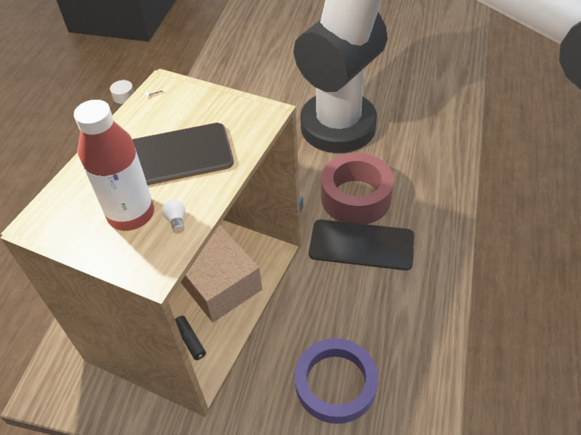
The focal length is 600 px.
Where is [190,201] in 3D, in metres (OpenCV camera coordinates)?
(-0.104, -0.016, 0.629)

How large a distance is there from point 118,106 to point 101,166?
1.080ft

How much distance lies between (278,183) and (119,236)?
0.916 ft

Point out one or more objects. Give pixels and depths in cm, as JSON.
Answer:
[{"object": "bulb", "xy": [174, 214], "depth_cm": 59.4}, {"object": "bottle", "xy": [112, 167], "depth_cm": 54.0}, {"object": "box", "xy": [222, 276], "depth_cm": 82.2}]

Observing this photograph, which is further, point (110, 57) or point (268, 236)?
point (110, 57)

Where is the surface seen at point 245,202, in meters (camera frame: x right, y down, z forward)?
(-0.067, -0.022, 0.897)

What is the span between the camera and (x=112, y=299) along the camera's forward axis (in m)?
0.599

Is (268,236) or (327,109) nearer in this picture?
(268,236)

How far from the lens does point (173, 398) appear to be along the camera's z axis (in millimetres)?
769

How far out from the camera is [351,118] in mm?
1032

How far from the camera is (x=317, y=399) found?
75.3 centimetres

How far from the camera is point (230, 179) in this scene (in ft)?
2.121

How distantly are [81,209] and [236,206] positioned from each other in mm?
317

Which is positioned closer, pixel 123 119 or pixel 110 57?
pixel 123 119

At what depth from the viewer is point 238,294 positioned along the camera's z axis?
0.840 metres

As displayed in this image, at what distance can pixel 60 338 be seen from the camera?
84.7cm

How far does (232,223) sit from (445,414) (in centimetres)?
42.1

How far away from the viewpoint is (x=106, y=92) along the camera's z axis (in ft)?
7.461
